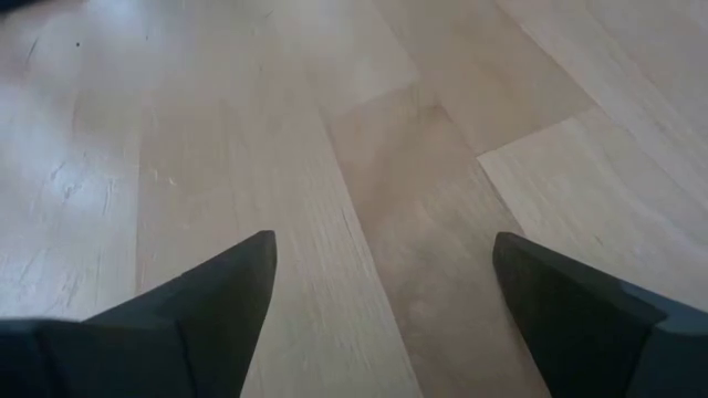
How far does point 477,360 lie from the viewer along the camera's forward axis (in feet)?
0.33

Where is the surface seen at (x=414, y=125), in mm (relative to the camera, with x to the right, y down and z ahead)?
(24, -30, 144)

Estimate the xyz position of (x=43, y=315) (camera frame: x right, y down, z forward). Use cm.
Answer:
(-12.6, 4.7, 14.5)

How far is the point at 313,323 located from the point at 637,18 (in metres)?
0.17

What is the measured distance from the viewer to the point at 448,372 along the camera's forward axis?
0.10m

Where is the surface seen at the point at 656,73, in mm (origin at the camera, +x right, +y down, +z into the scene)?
(107, -45, 126)

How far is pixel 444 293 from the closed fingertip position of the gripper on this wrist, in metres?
0.02

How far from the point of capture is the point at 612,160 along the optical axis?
11.6 centimetres

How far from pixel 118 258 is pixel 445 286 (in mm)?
133

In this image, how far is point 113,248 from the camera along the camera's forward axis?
0.15m

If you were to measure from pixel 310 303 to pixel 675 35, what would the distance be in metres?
0.16

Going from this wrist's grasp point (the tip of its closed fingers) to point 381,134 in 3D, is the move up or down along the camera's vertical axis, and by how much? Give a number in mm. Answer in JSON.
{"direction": "up", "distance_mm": 45}

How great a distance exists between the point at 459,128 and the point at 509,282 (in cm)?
6.3

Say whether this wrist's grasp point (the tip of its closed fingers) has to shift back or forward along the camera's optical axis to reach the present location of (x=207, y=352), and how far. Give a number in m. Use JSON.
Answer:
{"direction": "back", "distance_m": 0.039}

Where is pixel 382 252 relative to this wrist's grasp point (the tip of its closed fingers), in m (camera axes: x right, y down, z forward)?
(-0.001, -0.001, 0.012)

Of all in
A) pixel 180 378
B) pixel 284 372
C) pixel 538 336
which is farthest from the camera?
pixel 284 372

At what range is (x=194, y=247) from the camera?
5.63 inches

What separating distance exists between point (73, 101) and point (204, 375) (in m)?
0.23

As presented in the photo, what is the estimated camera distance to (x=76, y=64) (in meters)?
0.24

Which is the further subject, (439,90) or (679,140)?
(439,90)

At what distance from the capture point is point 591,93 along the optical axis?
13.0 cm

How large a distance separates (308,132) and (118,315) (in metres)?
0.11

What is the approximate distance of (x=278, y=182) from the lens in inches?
5.82

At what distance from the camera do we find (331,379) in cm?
10.6

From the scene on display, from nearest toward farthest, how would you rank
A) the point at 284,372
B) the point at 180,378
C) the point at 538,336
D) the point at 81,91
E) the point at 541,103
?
the point at 180,378, the point at 538,336, the point at 284,372, the point at 541,103, the point at 81,91

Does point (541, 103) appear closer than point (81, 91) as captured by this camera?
Yes
